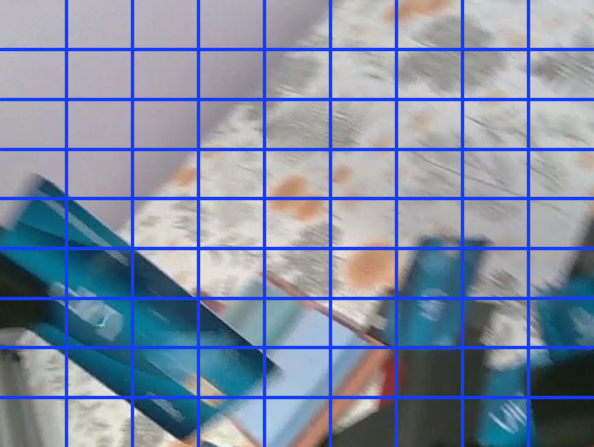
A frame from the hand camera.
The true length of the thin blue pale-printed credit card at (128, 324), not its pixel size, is 8.3 cm.
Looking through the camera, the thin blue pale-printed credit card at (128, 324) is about 17.6 cm away.
